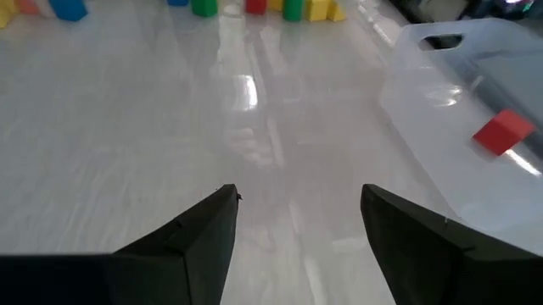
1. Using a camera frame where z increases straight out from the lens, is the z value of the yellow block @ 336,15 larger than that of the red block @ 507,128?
yes
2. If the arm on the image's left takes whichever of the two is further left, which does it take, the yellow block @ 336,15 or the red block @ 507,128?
the yellow block
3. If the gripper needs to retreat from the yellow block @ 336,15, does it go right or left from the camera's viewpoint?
left
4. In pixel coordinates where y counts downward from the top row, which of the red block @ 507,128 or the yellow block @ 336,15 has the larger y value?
the red block
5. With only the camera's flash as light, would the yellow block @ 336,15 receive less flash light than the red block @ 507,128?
yes
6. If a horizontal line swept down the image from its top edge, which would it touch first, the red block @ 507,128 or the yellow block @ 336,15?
the yellow block
